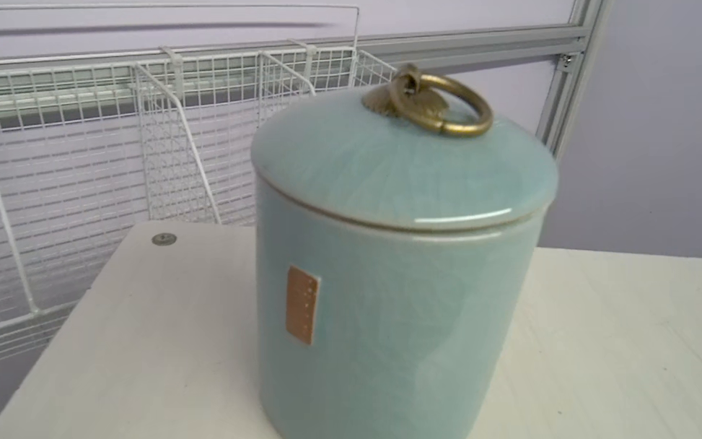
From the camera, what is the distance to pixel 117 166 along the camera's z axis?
431 millimetres

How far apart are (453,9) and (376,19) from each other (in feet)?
0.370

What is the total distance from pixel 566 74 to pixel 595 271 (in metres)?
0.605

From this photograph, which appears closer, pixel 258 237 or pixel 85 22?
pixel 258 237

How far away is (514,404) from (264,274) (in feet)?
0.338

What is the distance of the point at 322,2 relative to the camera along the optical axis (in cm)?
50.7

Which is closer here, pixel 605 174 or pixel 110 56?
pixel 110 56

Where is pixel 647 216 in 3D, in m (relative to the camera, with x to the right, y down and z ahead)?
(0.441, 0.002, 0.751)

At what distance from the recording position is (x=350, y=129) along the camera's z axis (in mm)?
118

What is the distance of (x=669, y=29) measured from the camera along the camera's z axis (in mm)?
690

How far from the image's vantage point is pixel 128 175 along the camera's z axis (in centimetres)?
44.0

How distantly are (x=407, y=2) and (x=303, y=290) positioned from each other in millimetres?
519

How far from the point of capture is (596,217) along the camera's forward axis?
80.9 centimetres

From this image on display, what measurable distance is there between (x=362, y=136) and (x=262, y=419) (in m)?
0.091

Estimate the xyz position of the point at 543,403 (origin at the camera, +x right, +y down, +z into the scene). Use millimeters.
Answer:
(69, 62, 169)

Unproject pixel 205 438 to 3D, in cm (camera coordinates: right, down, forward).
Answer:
(-4.5, 6.4, 14.2)

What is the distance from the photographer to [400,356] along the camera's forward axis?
11.6cm

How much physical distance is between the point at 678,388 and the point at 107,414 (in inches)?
8.10

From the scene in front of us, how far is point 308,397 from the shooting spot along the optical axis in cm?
12.8

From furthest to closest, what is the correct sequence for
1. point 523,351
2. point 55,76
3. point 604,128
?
1. point 604,128
2. point 55,76
3. point 523,351

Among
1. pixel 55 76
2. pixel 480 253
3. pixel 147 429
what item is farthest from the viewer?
pixel 55 76

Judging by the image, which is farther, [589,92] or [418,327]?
[589,92]

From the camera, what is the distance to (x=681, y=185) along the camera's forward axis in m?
0.709
